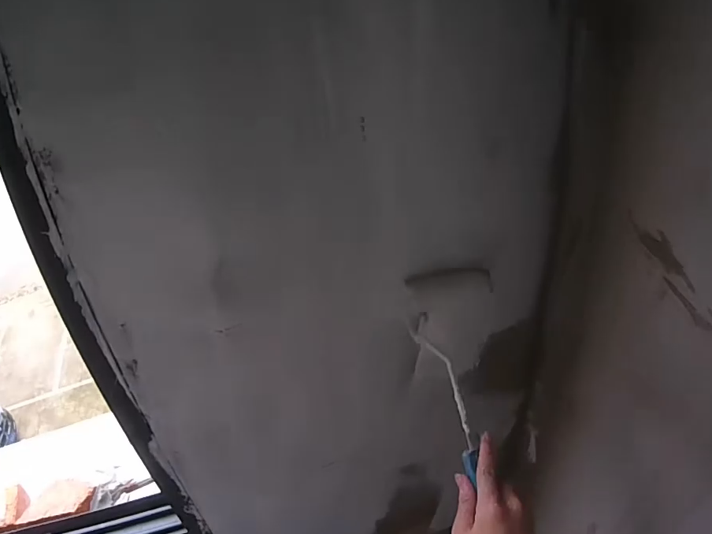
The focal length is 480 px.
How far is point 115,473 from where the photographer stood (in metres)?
0.736

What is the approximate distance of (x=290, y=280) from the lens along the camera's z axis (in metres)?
0.464

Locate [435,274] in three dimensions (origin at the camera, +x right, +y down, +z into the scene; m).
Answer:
(0.086, 0.007, 0.525)

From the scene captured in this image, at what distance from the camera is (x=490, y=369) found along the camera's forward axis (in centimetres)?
65.0

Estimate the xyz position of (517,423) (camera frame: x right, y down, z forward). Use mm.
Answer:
(270, 250, 733)

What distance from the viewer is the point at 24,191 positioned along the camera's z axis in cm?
32.0

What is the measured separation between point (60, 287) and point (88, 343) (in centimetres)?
6.7

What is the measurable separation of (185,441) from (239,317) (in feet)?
0.594

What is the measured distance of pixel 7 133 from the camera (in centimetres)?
29.4

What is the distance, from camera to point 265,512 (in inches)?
24.70

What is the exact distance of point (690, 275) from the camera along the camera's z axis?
1.269ft

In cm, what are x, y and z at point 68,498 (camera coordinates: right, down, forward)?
(-48.1, 37.0, 62.9)

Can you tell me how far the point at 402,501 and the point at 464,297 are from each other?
42.3 cm

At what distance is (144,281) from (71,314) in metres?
0.076

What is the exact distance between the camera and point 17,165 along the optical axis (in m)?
0.308

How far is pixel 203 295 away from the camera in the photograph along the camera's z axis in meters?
0.434
